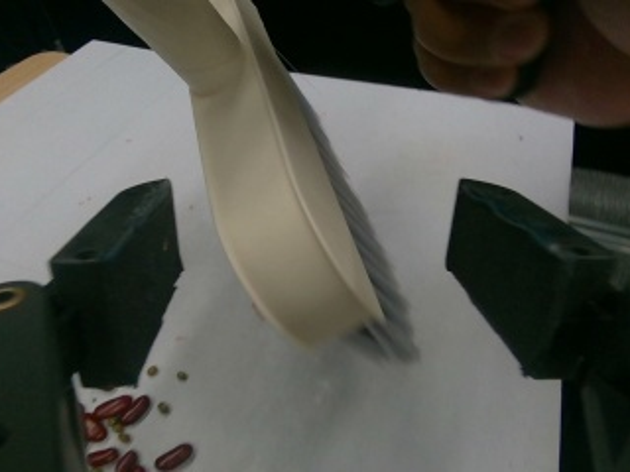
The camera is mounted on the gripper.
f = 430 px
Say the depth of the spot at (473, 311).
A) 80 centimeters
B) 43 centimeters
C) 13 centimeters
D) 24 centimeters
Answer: D
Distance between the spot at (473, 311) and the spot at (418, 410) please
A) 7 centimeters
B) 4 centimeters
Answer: A
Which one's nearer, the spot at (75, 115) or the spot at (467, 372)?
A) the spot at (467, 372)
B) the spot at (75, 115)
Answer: A
